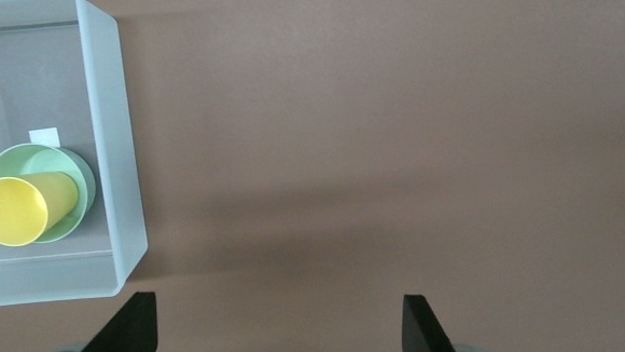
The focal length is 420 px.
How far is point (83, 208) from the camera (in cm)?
50.1
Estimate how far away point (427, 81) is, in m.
0.524
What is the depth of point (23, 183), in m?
0.449
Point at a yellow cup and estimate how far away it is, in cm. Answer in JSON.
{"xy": [16, 207], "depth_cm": 45.1}
